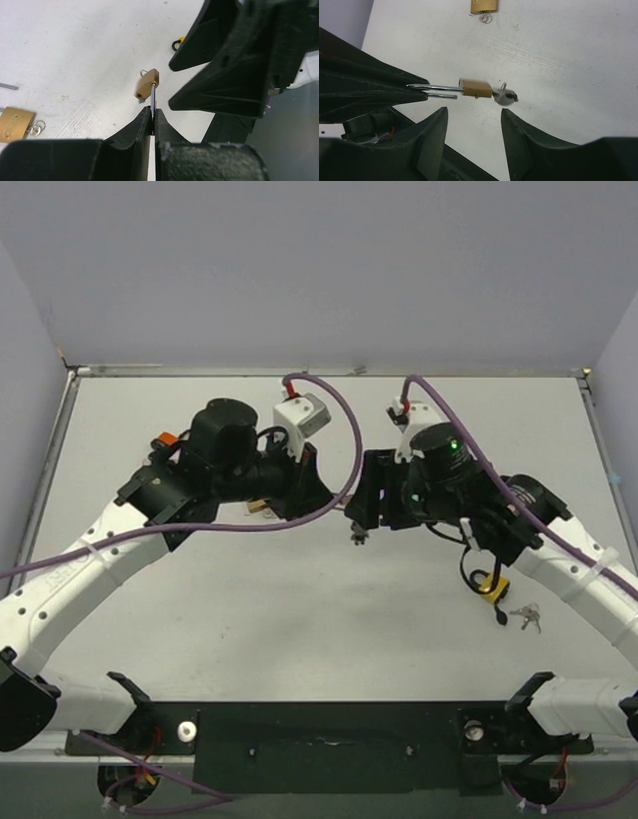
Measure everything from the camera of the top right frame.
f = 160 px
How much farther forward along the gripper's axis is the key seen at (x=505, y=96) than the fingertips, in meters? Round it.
0.02
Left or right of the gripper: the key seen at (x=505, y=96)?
right
